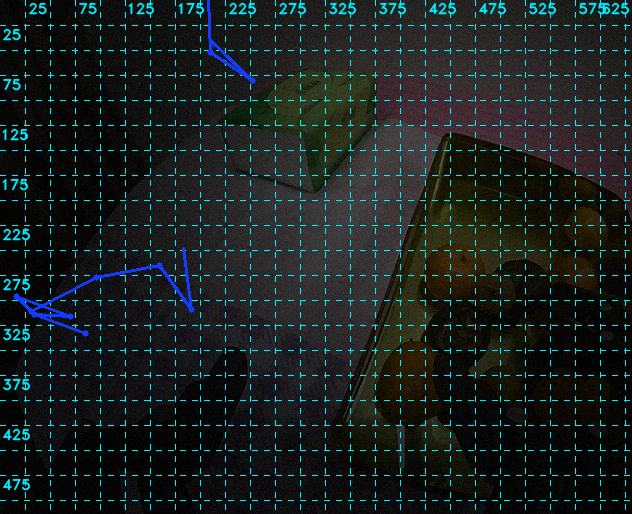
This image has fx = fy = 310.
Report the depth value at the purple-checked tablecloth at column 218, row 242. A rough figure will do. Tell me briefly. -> 10 inches.
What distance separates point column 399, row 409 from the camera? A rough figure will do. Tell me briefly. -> 5 inches, roughly.
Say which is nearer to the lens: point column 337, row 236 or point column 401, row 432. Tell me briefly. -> That would be point column 401, row 432.
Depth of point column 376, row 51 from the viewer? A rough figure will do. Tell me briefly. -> It's about 15 inches away.
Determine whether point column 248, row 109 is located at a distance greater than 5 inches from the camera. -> yes
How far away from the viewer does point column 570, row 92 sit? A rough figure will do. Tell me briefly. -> I'd say 10 inches.
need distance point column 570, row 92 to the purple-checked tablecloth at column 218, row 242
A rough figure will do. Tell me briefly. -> Just about 19 inches.
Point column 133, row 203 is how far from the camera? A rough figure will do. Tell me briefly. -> I'd estimate 12 inches.
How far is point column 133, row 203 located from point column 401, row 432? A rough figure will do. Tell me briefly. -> roughly 13 inches
